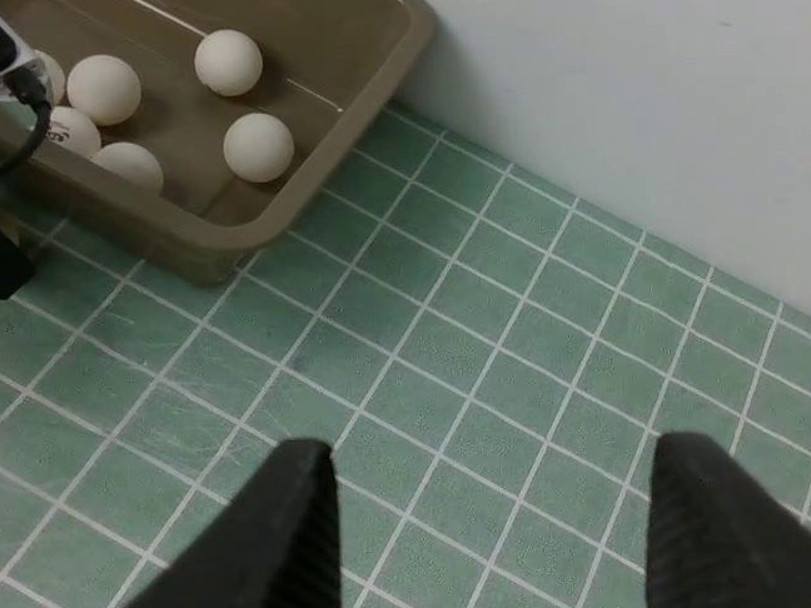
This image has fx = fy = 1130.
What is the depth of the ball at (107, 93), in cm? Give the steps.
Real span ~ 4.0 cm
Endpoints: (77, 63), (130, 115)
Apparent span = sqrt((130 - 77)**2 + (115 - 63)**2) = 74 px
Depth = focal length * real span / apparent span = 1130 * 4.0 / 74 = 61.1 cm
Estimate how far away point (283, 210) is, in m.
0.54
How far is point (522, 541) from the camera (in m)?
0.57
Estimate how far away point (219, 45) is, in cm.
67.4
